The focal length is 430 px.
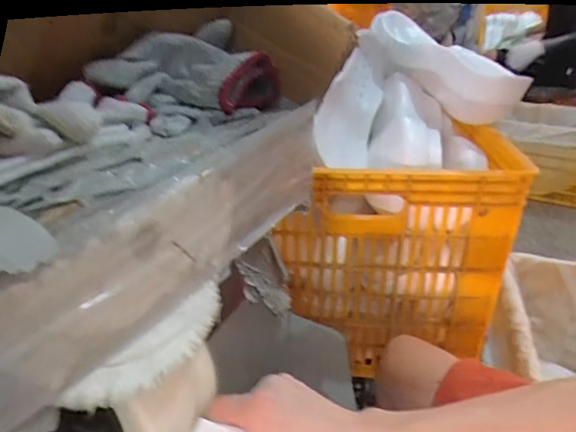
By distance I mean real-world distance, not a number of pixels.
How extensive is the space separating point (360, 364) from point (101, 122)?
66.3 cm

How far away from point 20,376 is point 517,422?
0.317 metres

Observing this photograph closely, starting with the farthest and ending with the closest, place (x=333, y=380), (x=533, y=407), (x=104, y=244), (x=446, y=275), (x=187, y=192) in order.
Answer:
(x=446, y=275) → (x=333, y=380) → (x=533, y=407) → (x=187, y=192) → (x=104, y=244)

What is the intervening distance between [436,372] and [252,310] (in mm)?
265

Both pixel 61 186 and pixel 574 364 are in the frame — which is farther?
pixel 574 364

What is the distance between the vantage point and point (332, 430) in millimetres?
303

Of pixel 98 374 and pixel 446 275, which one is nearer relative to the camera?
pixel 98 374

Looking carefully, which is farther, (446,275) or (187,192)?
(446,275)

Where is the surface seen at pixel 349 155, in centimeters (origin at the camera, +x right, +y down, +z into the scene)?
(11.5, -11.2, 80.9)

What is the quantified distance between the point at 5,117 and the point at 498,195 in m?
0.585

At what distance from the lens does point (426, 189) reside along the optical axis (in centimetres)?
61.8

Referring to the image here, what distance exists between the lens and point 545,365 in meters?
1.206

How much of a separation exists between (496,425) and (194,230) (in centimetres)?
25.5

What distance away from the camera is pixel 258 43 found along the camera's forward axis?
558 millimetres

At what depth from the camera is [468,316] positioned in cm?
72.8

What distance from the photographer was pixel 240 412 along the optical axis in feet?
1.044

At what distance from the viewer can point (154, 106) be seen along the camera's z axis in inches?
16.47

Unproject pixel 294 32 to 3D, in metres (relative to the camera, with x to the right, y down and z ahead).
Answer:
(0.007, -0.188, 0.445)

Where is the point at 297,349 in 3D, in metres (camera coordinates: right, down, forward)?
(0.013, 0.189, 0.615)

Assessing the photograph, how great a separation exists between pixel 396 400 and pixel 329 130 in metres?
0.430

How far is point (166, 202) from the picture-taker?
266mm

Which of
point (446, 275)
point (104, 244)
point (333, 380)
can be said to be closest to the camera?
point (104, 244)

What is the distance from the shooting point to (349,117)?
2.504 ft
